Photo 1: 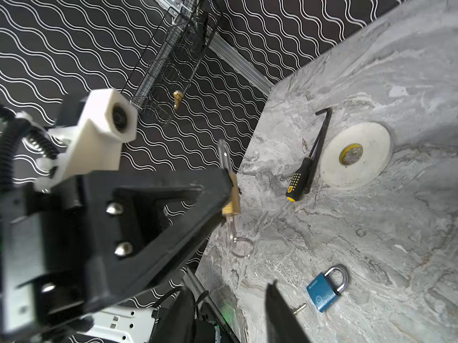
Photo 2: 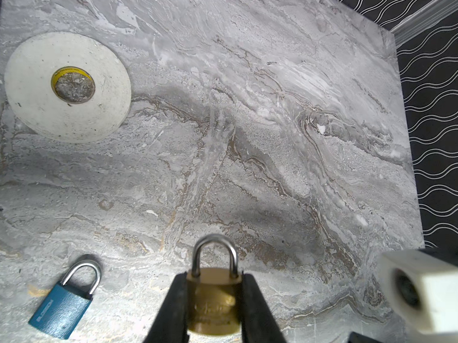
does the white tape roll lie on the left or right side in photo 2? left
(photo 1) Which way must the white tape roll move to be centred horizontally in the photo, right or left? left
